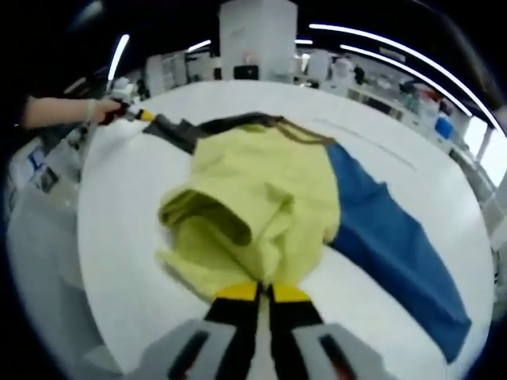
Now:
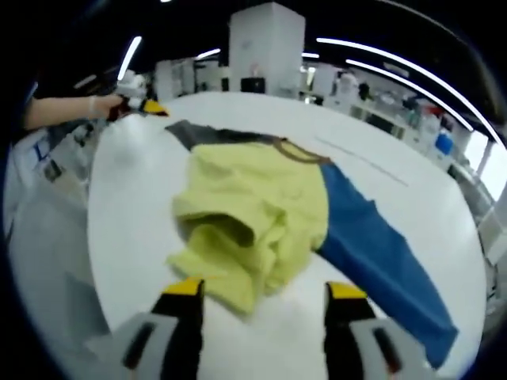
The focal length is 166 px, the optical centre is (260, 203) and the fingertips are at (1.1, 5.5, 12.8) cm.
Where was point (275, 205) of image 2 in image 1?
[281, 190]
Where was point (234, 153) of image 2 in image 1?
[230, 138]
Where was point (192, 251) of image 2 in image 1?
[183, 249]
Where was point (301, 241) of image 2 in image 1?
[312, 232]
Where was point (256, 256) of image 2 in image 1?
[256, 255]
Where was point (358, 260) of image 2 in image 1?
[376, 251]
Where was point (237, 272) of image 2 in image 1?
[236, 274]
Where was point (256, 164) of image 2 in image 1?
[255, 147]
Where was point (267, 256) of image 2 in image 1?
[270, 253]
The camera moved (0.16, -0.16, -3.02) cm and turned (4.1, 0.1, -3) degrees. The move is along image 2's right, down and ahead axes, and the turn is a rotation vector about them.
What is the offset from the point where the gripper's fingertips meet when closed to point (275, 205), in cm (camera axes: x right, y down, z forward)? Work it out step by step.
In image 1: (281, 190)
Lens distortion: small
Corrected for the turn = (281, 190) rotated by (-4.1, -0.1, 3) degrees = (281, 203)
Parallax in x = 281 - 275 = 6 px, too small to triangulate
Depth by eye ≈ 20.7 cm
Right of the camera = (x - centre x) · depth / focal length = (275 - 260) · 20.7 / 166 = 1.9 cm
Down from the camera = (y - centre y) · depth / focal length = (205 - 203) · 20.7 / 166 = 0.2 cm
Offset = (right, down, depth) - fingertips = (1.9, 0.2, 20.7) - (1.1, 5.5, 12.8) = (0.8, -5.3, 7.9) cm
Would closing now pinch that exact spot? no
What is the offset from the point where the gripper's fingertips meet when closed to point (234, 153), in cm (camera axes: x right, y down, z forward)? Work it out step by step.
In image 1: (230, 138)
Lens distortion: small
Corrected for the turn = (230, 138) rotated by (-4.1, -0.1, 3) degrees = (234, 150)
Parallax in y = 150 - 153 = -3 px, too small to triangulate
Depth by eye ≈ 32.5 cm
Right of the camera ≈ -5.3 cm
Down from the camera ≈ -10.2 cm
Offset = (right, down, depth) - fingertips = (-5.3, -10.2, 32.5) - (1.1, 5.5, 12.8) = (-6.4, -15.7, 19.7) cm
Would closing now pinch that exact spot? no
